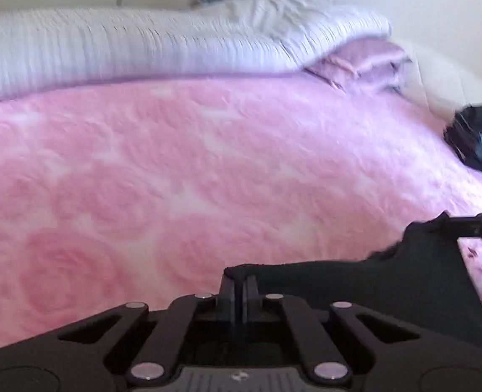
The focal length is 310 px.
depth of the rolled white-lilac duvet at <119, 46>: 0.557 m
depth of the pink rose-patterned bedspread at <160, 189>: 0.331 m
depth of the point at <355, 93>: 0.870 m
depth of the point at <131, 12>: 0.597 m
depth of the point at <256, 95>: 0.632 m
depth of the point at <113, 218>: 0.280 m
